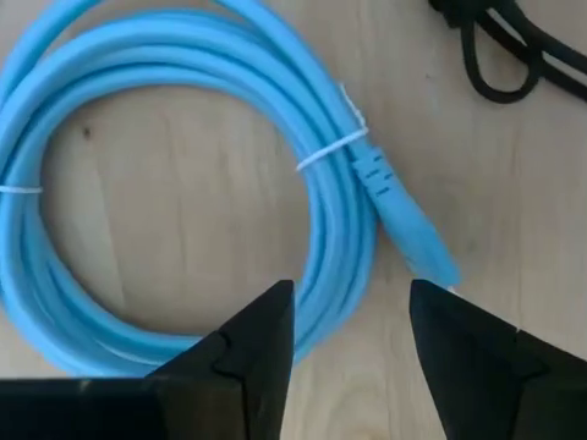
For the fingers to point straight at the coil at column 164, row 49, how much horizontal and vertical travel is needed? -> Left: 0.054 metres; up: 0.064 metres.
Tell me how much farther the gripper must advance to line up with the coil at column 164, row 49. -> Approximately 0.028 metres.
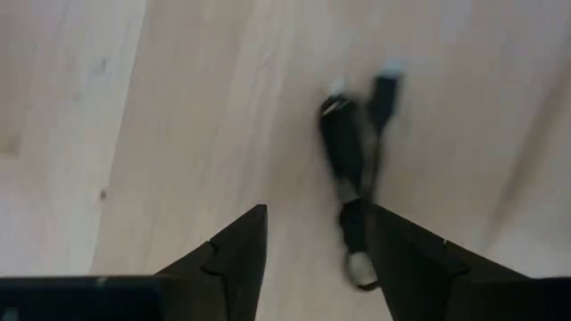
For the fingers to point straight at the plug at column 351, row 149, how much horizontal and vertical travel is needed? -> Right: 0.018 metres; up: 0.017 metres.
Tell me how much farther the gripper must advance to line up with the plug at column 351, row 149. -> Approximately 0.027 metres.
